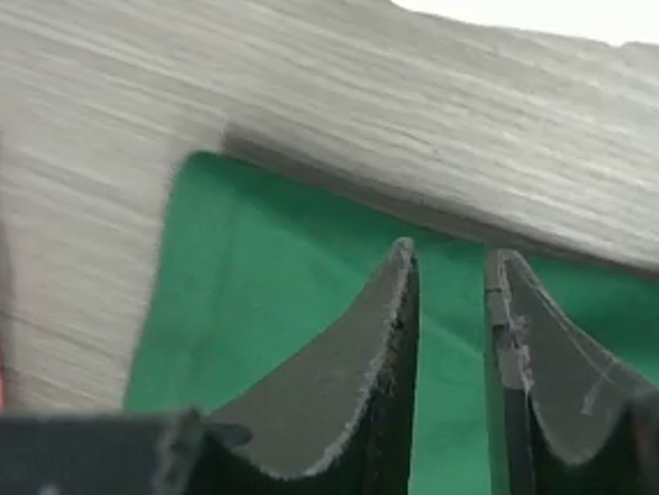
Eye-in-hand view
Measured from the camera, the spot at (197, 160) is 0.281 meters away.
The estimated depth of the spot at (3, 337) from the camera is 0.362 meters.
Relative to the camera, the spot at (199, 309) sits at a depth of 0.308 meters.
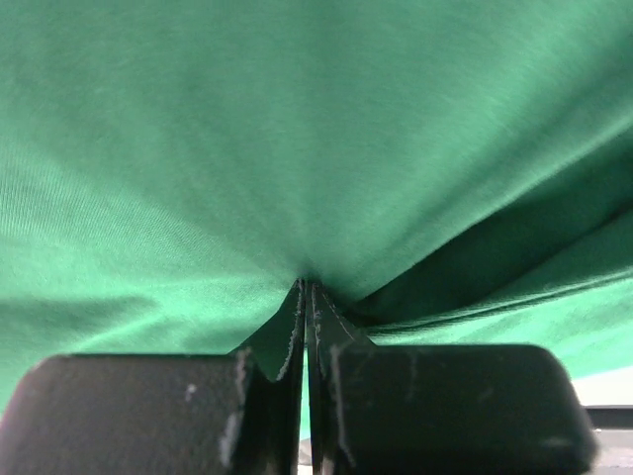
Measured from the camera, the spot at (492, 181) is 0.096 meters away.
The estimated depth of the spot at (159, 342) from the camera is 0.179 meters.
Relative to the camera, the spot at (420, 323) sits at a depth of 0.137 meters.
